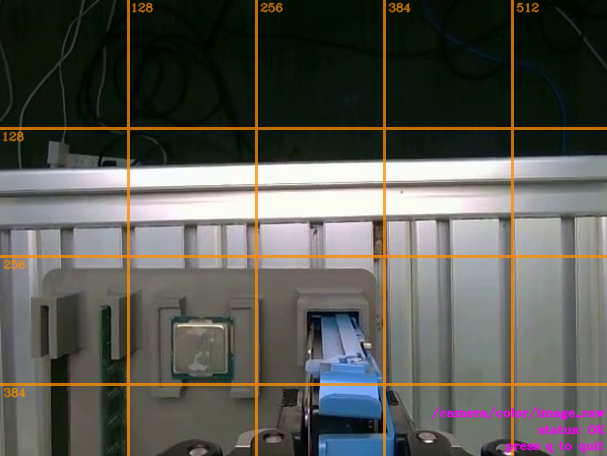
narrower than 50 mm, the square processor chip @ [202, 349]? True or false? true
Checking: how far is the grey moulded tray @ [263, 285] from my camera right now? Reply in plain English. The distance between the camera and the grey moulded tray @ [263, 285] comes out to 266 mm.
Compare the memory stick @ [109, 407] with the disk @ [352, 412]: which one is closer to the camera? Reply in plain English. Out of the memory stick @ [109, 407] and the disk @ [352, 412], closest to the camera is the disk.
